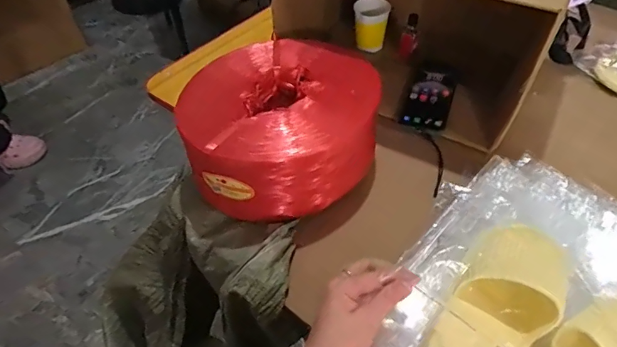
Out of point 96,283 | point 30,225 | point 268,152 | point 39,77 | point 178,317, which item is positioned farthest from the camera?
point 39,77

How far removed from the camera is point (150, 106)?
181.9cm

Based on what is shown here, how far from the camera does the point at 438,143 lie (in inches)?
26.71

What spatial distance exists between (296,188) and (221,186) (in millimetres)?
98

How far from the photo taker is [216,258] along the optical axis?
58.7 cm

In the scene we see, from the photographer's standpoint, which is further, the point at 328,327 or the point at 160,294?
the point at 160,294

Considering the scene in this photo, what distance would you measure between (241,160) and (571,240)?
417mm

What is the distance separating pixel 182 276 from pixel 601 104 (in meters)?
0.801

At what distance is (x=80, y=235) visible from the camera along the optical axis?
1462 millimetres

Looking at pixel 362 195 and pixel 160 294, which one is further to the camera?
pixel 160 294

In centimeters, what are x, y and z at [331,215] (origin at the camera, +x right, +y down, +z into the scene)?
(3.2, 5.9, 61.4)

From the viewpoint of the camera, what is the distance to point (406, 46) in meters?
0.828

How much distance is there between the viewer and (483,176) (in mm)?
565

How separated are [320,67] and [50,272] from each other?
1.228 metres

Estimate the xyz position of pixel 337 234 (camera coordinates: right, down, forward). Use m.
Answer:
(0.050, 0.105, 0.745)

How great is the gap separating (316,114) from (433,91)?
0.881ft

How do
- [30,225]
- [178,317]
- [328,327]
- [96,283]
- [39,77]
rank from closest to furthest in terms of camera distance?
[328,327] < [178,317] < [96,283] < [30,225] < [39,77]

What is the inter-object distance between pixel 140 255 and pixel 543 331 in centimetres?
73.7

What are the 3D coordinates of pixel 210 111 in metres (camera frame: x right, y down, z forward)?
(-0.130, -0.083, 0.581)

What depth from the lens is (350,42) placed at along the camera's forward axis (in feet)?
3.383

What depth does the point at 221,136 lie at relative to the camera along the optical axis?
0.538m

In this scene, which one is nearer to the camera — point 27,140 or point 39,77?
point 27,140

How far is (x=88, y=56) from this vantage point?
2.005 metres
